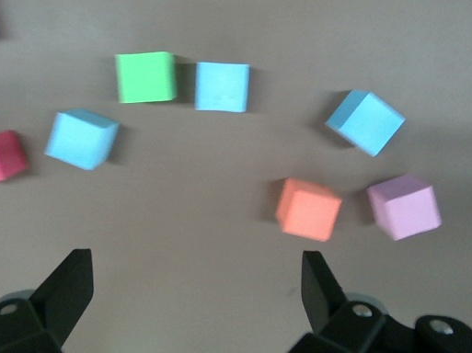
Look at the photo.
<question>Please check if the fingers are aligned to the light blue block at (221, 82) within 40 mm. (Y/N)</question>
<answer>N.</answer>
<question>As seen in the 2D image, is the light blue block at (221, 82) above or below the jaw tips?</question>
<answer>Above.</answer>
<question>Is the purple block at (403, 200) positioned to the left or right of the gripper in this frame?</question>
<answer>right</answer>
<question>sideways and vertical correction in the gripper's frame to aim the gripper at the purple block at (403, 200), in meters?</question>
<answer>0.257 right, 0.052 down</answer>
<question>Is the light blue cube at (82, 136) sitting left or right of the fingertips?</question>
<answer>left</answer>
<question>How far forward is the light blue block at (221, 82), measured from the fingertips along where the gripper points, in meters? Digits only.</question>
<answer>0.292</answer>
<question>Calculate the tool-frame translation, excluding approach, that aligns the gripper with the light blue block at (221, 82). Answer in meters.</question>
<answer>0.012 right, 0.104 up</answer>
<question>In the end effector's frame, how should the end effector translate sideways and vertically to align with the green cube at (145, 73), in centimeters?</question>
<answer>8.1 left, 11.6 up</answer>
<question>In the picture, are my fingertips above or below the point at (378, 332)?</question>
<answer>Above.</answer>
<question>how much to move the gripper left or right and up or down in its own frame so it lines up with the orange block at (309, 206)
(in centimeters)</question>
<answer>13.1 right, 5.9 down</answer>
